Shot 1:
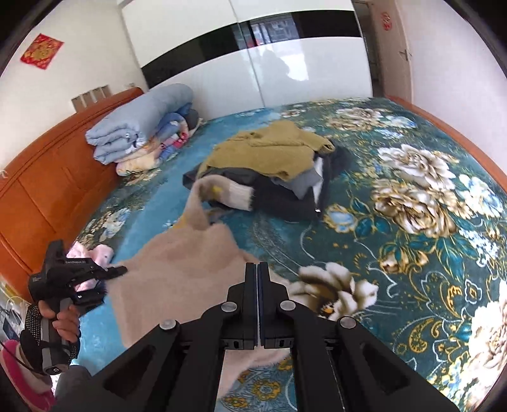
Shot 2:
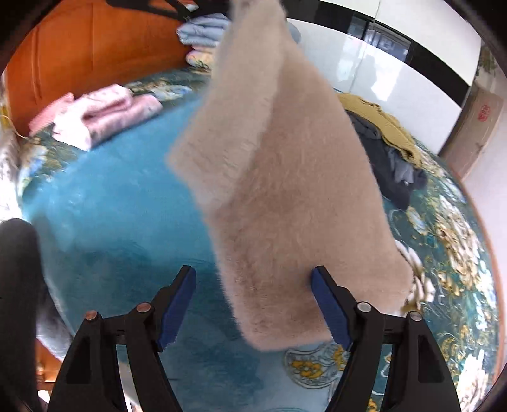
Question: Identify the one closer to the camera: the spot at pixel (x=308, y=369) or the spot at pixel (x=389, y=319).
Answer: The spot at pixel (x=389, y=319)

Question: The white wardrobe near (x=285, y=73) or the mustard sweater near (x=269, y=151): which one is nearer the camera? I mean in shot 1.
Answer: The mustard sweater

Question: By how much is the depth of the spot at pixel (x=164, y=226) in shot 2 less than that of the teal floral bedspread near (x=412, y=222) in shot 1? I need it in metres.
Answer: 0.084 metres

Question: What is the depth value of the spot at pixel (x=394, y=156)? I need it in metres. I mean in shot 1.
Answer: Approx. 0.488 metres

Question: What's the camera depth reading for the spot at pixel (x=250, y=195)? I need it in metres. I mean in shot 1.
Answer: Approx. 0.427 metres

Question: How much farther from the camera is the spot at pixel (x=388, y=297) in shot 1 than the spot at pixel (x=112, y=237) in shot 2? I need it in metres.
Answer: 0.033 metres

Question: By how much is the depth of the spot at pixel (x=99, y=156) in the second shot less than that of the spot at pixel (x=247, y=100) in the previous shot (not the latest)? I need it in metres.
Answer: 1.247 metres

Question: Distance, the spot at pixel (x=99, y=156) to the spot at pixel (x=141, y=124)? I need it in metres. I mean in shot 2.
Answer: Approx. 0.150 metres

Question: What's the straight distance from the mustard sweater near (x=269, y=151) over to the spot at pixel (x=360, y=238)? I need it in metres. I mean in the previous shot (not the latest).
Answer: Approx. 0.271 metres

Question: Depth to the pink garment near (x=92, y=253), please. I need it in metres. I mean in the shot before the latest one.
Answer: Approx. 0.479 metres

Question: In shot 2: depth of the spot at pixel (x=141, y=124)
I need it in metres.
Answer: Approx. 0.386 metres

